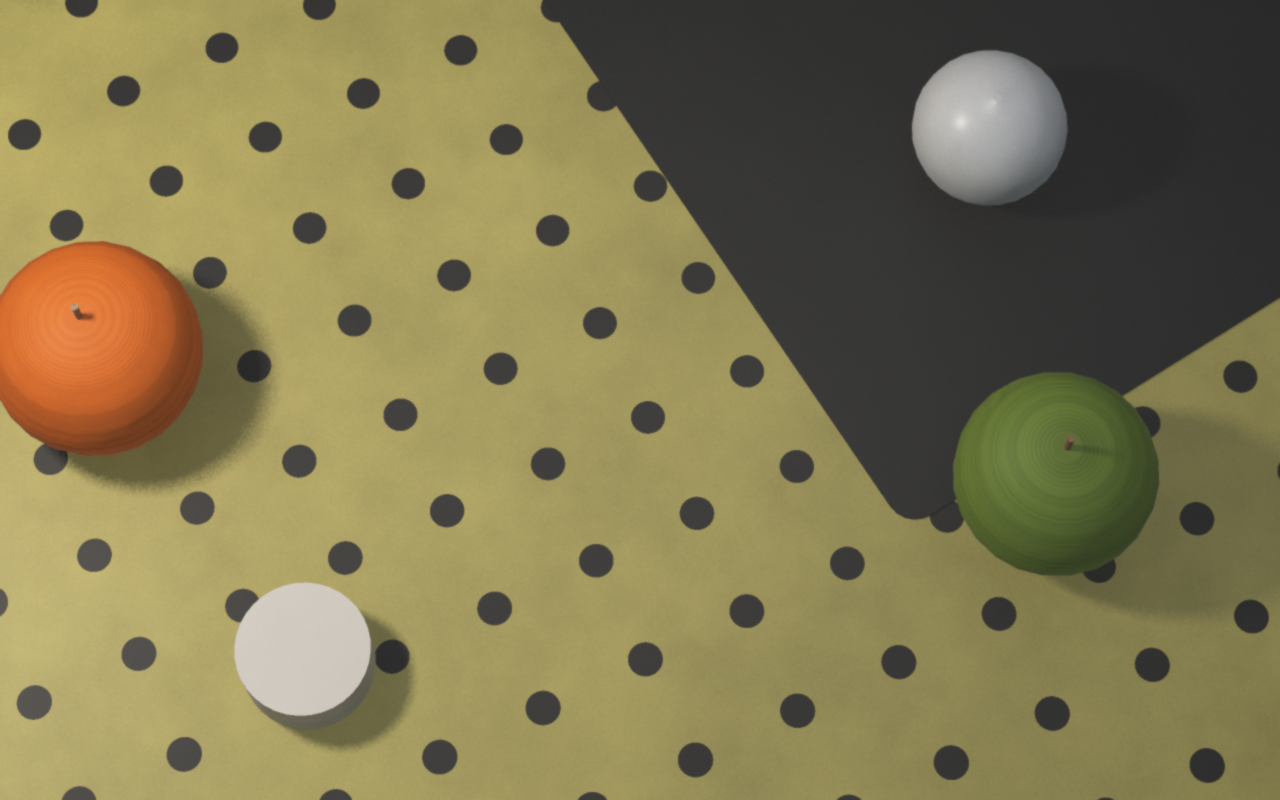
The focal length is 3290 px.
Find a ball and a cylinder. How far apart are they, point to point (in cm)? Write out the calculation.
Ball: pixel (989, 127), depth ~ 118.2 cm
Cylinder: pixel (305, 655), depth ~ 115.7 cm
Offset in the image plane ~ 30.7 cm
Depth offset = 118.2 - 115.7 = 2.5 cm
Total distance = sqrt(offset in the image plane**2 + depth offset**2) = sqrt(30.7**2 + 2.5**2) = 30.8 cm
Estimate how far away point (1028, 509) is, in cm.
113.5
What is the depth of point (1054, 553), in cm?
114.2
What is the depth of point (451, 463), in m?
1.202
